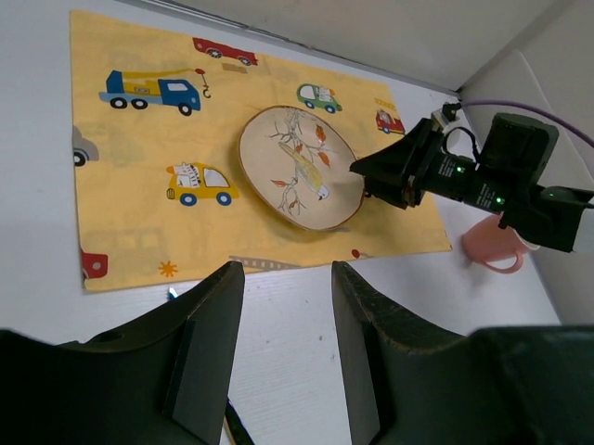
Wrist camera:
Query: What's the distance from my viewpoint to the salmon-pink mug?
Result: approximately 611 mm
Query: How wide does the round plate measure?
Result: approximately 193 mm
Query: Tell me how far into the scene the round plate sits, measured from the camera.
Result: approximately 523 mm
